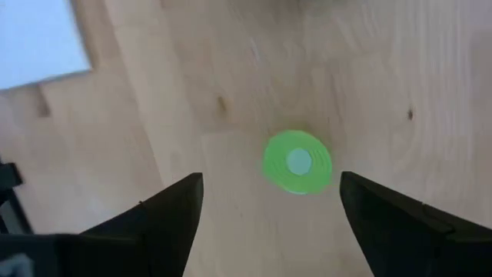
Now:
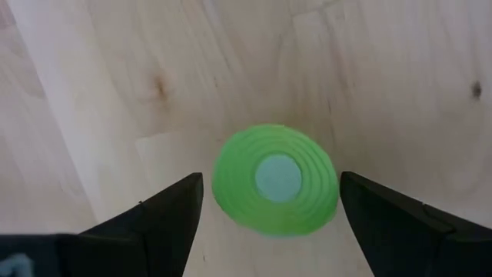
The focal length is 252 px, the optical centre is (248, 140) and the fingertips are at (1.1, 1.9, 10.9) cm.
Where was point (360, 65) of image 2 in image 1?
[347, 97]
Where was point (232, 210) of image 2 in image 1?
[272, 178]
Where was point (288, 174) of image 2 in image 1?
[304, 159]
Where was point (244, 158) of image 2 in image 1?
[281, 148]
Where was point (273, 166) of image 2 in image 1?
[296, 155]
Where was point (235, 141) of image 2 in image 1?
[276, 139]
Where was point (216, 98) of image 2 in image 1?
[259, 111]
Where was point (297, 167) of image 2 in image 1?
[309, 156]
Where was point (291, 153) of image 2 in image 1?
[306, 148]
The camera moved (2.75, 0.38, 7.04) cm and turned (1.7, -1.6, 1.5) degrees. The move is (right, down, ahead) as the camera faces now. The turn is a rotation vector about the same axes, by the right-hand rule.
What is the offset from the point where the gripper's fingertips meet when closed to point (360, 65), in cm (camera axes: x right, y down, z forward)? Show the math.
Same point in image 1: (347, 97)
Lens distortion: small
Without the rotation = (347, 97) rotated by (-1.7, 1.6, -1.5) degrees = (354, 102)
Shift in y = 102 - 65 = 37 px
Pixels from centre = 102 - 140 = -38 px
Depth = (focal length × move down - pixels from centre × move ahead) / shift = (252 × 0.38 - (-38) × 7.04) / 37 = (95.76 - (-267.52)) / 37 = 363.28 / 37 = 9.8 cm
Right of the camera = (x - centre x) × depth / focal length = (360 - 248) × 9.8 / 252 = 4.4 cm
Down from the camera = (y - centre y) × depth / focal length = (65 - 140) × 9.8 / 252 = -2.9 cm
From the fingertips = (right, down, depth) - fingertips = (4.4, -2.9, 9.8) - (1.1, 1.9, 10.9) = (3.3, -4.8, -1.1) cm
Would the fingertips close on that exact spot? no
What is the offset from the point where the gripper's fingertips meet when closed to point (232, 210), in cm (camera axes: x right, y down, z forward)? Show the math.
Same point in image 1: (272, 178)
Lens distortion: small
Without the rotation = (272, 178) rotated by (-1.7, 1.6, -1.5) degrees = (280, 185)
Shift in x = 280 - 232 = 48 px
Pixels from centre = 280 - 248 = 32 px
Depth = (focal length × move right - pixels from centre × move ahead) / shift = (252 × 2.75 - 32 × 7.04) / 48 = (693 - 225.28) / 48 = 467.72 / 48 = 9.7 cm
Right of the camera = (x - centre x) × depth / focal length = (232 - 248) × 9.7 / 252 = -0.6 cm
Down from the camera = (y - centre y) × depth / focal length = (210 - 140) × 9.7 / 252 = 2.7 cm
From the fingertips = (right, down, depth) - fingertips = (-0.6, 2.7, 9.7) - (1.1, 1.9, 10.9) = (-1.7, 0.8, -1.2) cm
Would the fingertips close on that exact spot? yes
